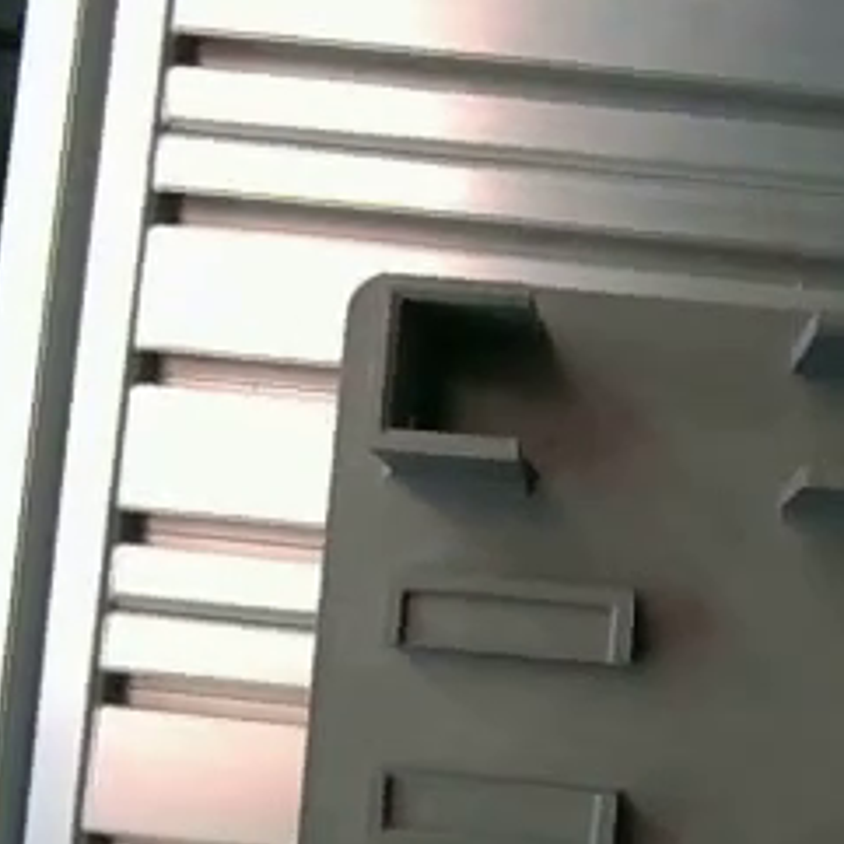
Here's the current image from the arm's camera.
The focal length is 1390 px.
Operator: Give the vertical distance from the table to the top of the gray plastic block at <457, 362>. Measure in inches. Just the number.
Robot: 2
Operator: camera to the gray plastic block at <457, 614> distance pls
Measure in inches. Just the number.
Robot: 13
